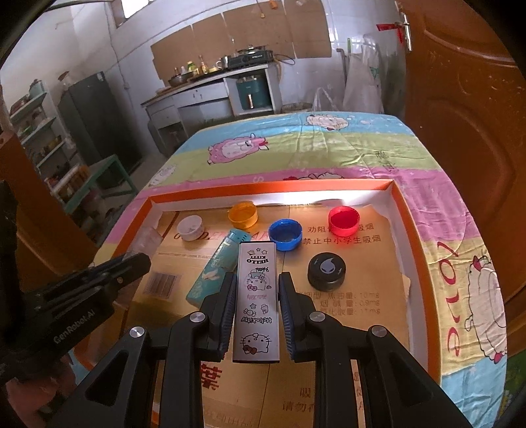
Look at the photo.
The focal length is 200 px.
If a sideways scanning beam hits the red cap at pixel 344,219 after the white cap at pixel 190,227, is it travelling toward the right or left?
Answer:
right
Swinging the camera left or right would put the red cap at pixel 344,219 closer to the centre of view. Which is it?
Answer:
right
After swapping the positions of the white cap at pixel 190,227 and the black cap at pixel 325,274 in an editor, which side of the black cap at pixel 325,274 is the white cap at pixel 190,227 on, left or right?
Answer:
right
